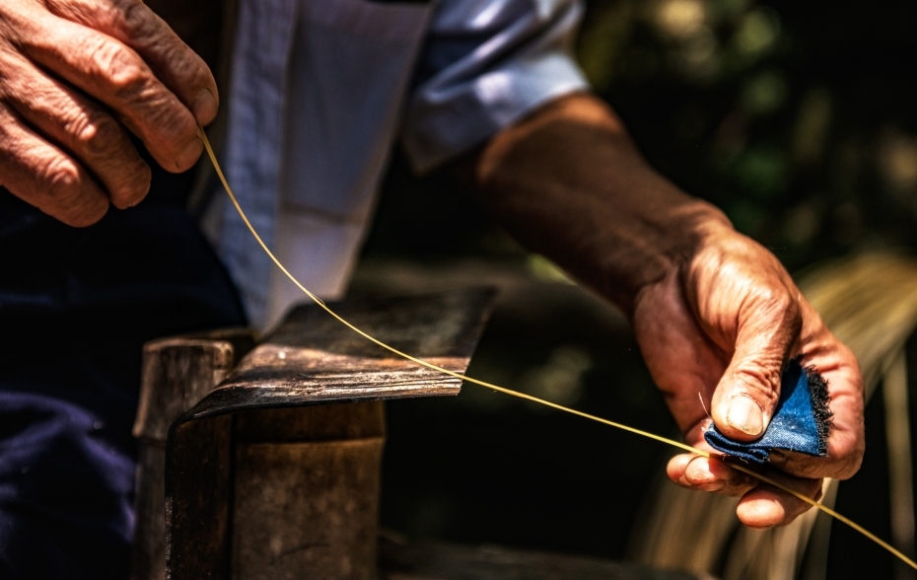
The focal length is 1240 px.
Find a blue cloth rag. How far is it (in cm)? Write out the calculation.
Pixel: (787, 420)
Opposite edges: (733, 457), (827, 393)
Span in the image = √((827 - 733)² + (457 - 393)²) = 114 px
Physical span ≈ 4.8 cm
Distance = focal length · physical span / span in the image = 1240 · 4.8 / 114 = 52.2 cm
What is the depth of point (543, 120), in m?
0.760
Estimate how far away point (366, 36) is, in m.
0.761
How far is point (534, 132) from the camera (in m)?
0.758
